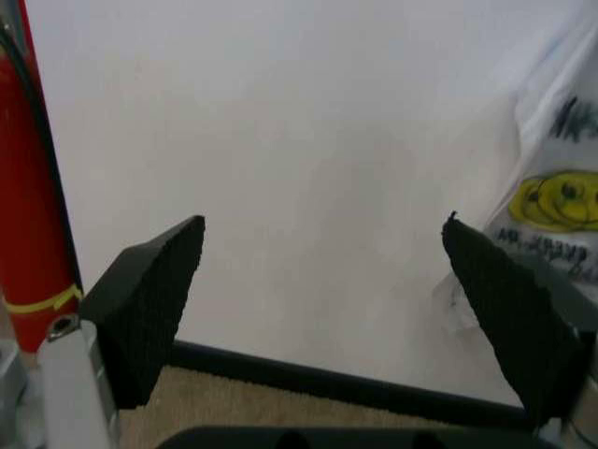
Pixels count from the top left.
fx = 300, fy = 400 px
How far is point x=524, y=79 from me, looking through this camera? Close to 396 millimeters.
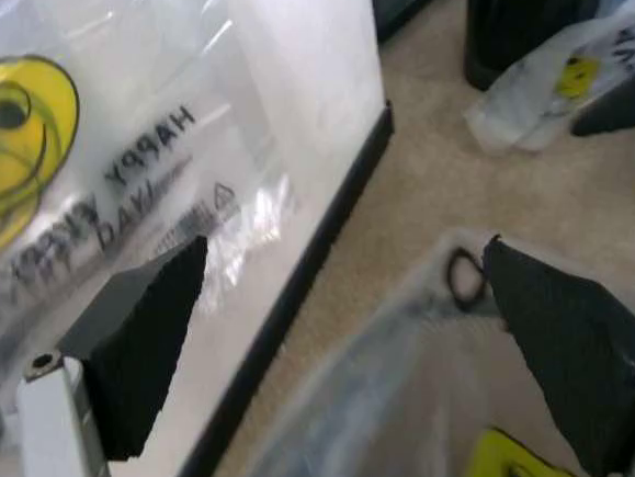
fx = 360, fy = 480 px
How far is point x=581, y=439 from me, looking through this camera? Close to 83 millimeters.
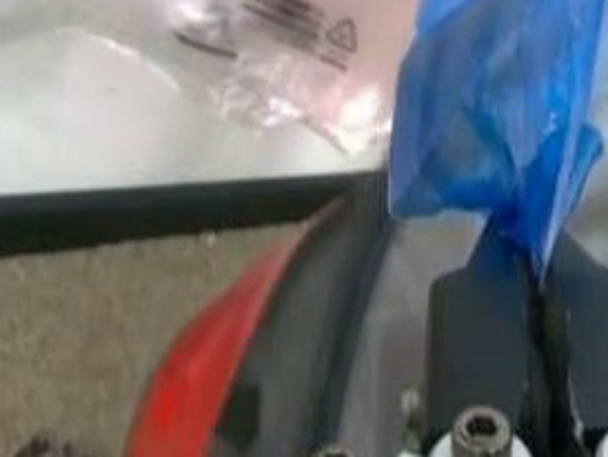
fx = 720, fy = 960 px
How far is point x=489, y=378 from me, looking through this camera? Close to 98 millimeters.
